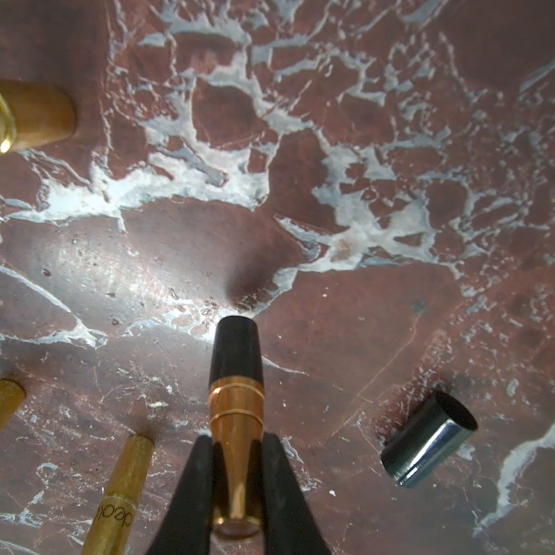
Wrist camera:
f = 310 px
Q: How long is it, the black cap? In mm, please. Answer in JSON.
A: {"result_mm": 51}
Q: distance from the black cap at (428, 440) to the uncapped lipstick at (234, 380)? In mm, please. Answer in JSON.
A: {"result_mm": 112}
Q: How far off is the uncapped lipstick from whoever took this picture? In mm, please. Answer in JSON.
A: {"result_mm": 105}
